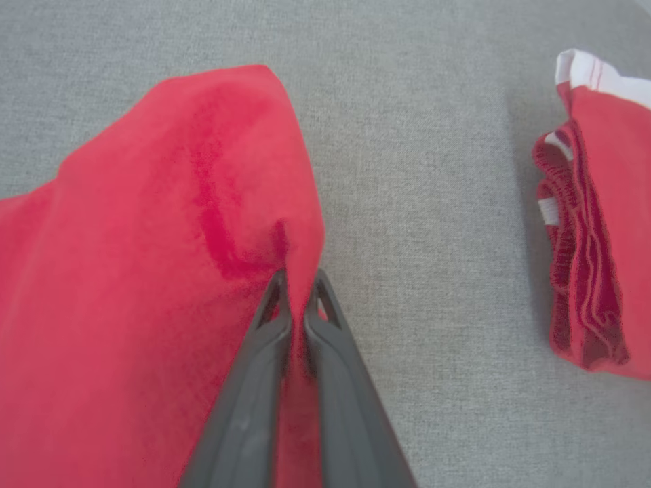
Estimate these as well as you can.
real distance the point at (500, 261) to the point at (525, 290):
2.1 centimetres
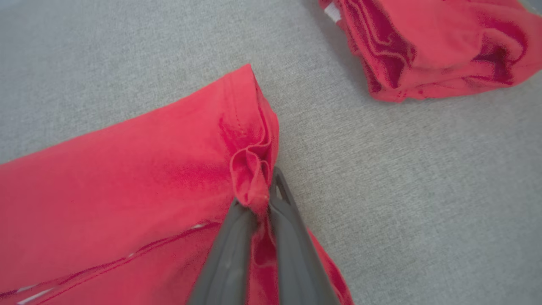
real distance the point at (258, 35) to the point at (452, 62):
12.3 centimetres
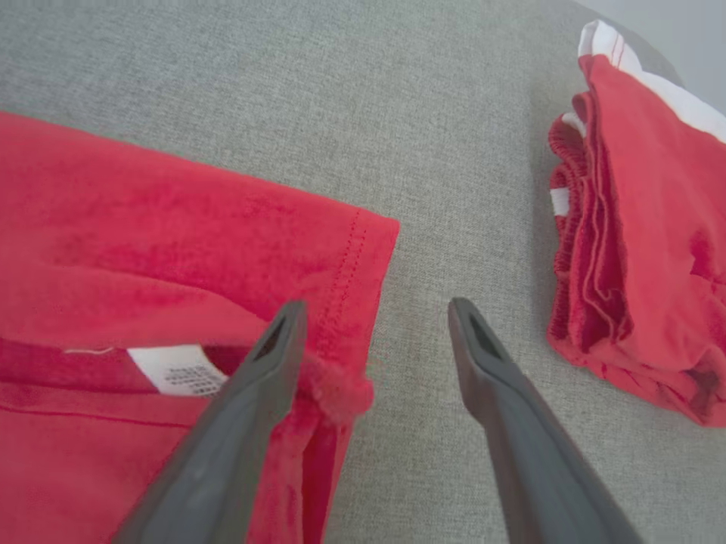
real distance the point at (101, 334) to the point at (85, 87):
10.4 centimetres
